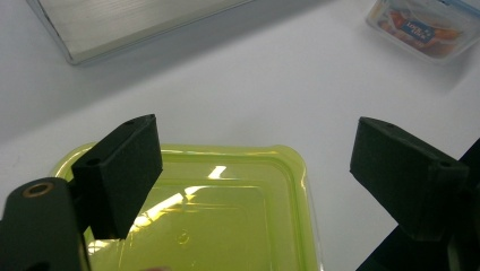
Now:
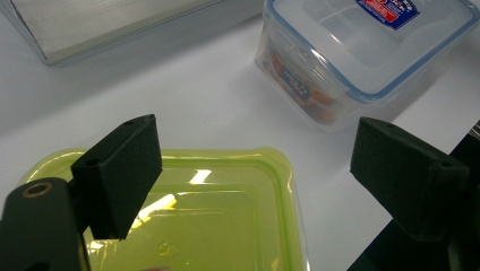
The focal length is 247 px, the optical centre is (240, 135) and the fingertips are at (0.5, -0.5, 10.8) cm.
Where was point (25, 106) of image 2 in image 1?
[51, 103]
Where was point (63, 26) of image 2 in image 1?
[88, 29]
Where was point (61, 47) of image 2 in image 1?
[86, 48]
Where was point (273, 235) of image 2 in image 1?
[286, 231]
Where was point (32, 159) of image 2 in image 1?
[58, 153]
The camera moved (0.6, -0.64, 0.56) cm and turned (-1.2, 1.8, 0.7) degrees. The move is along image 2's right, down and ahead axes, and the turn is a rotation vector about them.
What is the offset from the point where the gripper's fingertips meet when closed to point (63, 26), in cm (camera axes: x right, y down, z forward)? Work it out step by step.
In image 1: (88, 29)
Lens distortion: small
With the camera's turn undone = (88, 29) rotated by (1.2, -1.8, -0.7) degrees = (74, 23)
Disparity in x = 74 - 63 = 11 px
Pixels from centre = 74 - 240 = -166 px
Depth = (focal length * move right - pixels from centre * move ahead) / disparity = (247 * 0.6 - (-166) * 0.56) / 11 = (148.2 - (-92.96)) / 11 = 241.16 / 11 = 21.9 cm
Right of the camera ~ -15.8 cm
Down from the camera ~ -9.8 cm
Offset = (right, down, depth) - fingertips = (-15.8, -9.8, 21.9) - (0.5, -0.5, 10.8) = (-16.3, -9.3, 11.1) cm
Between the fingers? no
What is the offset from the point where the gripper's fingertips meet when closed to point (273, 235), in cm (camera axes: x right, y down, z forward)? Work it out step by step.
In image 1: (286, 231)
Lens distortion: small
With the camera's turn undone = (286, 231) rotated by (1.2, -1.8, -0.7) degrees = (279, 224)
Disparity in y = 224 - 235 = -11 px
Pixels from centre = 224 - 135 = 89 px
Depth = (focal length * move down - pixels from centre * move ahead) / disparity = (247 * (-0.64) - 89 * 0.56) / (-11) = (-158.08 - 49.84) / (-11) = -207.92 / (-11) = 18.9 cm
Right of the camera = (x - centre x) * depth / focal length = (273 - 240) * 18.9 / 247 = 2.5 cm
Down from the camera = (y - centre y) * depth / focal length = (235 - 135) * 18.9 / 247 = 7.7 cm
Offset = (right, down, depth) - fingertips = (2.5, 7.7, 18.9) - (0.5, -0.5, 10.8) = (2.0, 8.2, 8.1) cm
Between the fingers? no
